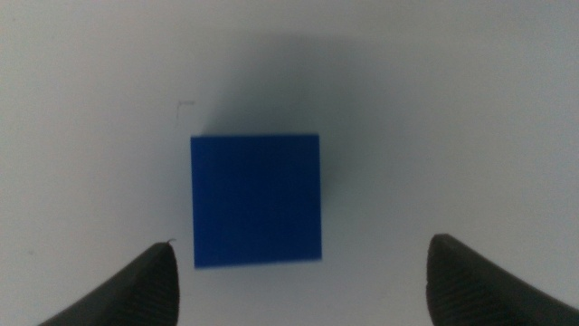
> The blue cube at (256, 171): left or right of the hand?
left
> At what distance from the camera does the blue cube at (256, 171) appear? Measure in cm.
18.3
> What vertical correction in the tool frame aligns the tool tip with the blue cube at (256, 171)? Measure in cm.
up: 0.3
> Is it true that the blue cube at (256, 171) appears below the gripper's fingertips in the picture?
no
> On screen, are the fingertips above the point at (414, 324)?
yes
